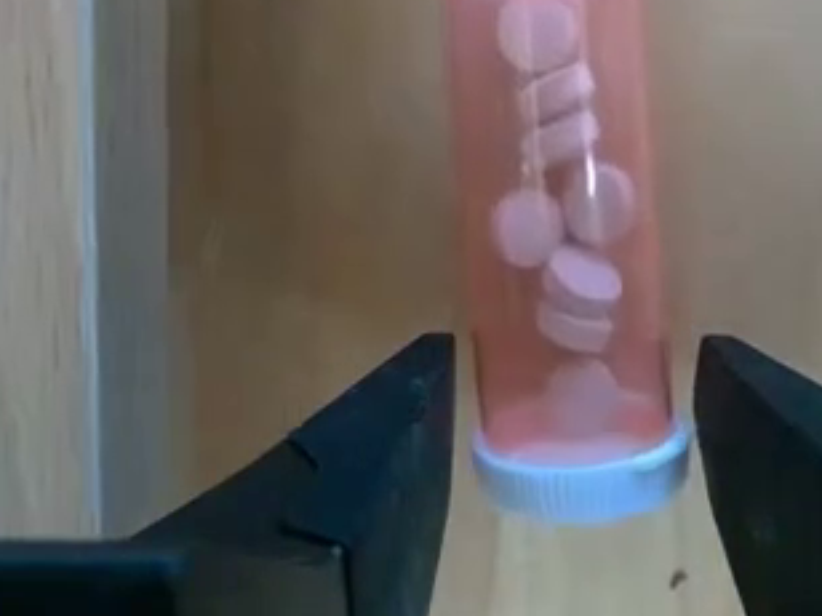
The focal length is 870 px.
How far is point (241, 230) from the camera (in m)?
0.127
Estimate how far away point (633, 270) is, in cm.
10.9
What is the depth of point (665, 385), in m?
0.108
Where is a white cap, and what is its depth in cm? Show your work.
Position in the image: (580, 470)
Endpoints: (481, 483), (683, 470)
Span in pixels = sqrt((683 - 481)^2 + (483 - 470)^2) = 202 px
True span: about 2.4 cm
Depth = focal length * true span / span in pixels = 870 * 2.4 / 202 = 10.3 cm
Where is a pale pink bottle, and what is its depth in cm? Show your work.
Position in the image: (559, 225)
Endpoints: (463, 243), (657, 229)
Span in pixels = sqrt((657 - 463)^2 + (243 - 229)^2) = 195 px
True span: about 2.5 cm
Depth = focal length * true span / span in pixels = 870 * 2.5 / 195 = 11.2 cm
